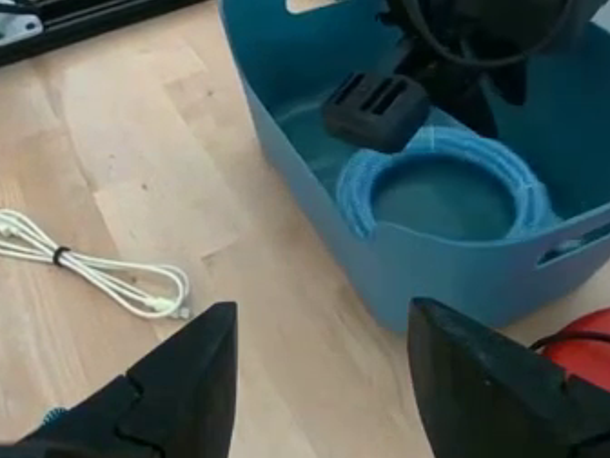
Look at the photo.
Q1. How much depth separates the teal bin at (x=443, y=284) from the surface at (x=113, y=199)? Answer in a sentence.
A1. Depth-wise, the surface at (x=113, y=199) exceeds the teal bin at (x=443, y=284) by 14.7 cm.

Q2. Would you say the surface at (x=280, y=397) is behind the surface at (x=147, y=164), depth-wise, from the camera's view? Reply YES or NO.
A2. NO.

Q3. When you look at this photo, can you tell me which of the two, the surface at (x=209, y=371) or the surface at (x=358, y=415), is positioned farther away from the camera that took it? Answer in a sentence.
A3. Given the surface at (x=209, y=371) and the surface at (x=358, y=415), the farther one from the lens is the surface at (x=358, y=415).

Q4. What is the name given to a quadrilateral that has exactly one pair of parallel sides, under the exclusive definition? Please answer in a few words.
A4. A trapezoid (or trapezium)

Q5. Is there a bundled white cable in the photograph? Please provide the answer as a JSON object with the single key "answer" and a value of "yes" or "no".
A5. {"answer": "yes"}

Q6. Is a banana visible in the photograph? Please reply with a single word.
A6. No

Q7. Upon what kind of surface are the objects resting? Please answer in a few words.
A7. A light wooden surface

